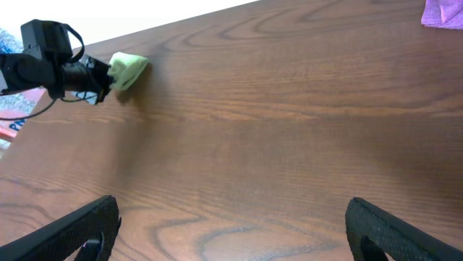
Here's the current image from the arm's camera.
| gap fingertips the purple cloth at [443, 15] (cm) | 44.9 |
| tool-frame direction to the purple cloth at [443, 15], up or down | up |
